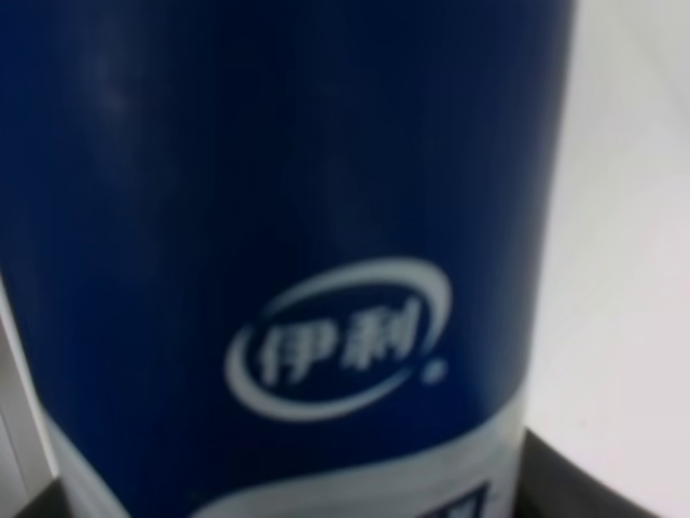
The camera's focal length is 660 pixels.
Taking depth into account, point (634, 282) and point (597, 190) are 4.6 cm apart.
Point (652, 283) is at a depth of 31.2 cm.
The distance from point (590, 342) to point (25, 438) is 26.6 cm.
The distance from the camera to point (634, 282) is 31.2 cm.
